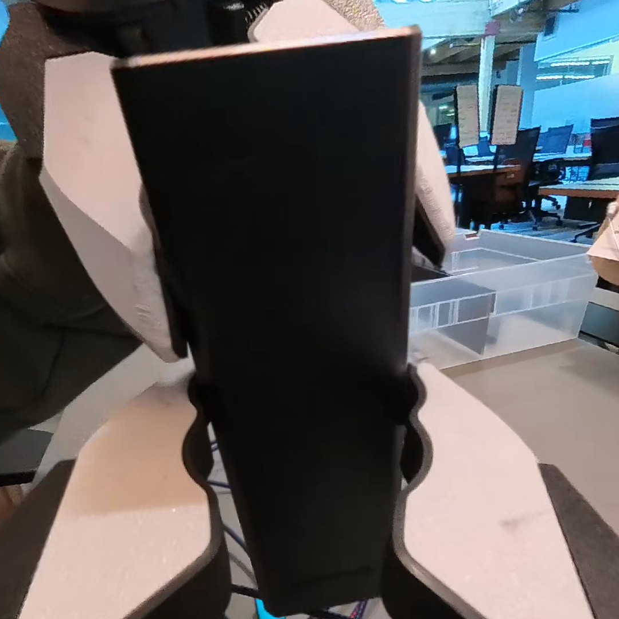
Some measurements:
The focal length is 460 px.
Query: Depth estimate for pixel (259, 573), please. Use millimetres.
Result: Approximately 127 mm.
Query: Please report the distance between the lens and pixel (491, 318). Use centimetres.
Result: Approximately 49.1 cm.
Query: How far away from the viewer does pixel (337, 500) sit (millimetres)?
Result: Somewhere near 120 mm.
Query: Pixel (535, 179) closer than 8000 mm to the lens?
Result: yes
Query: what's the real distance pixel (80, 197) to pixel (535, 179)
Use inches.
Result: Estimated: 215.2 in.
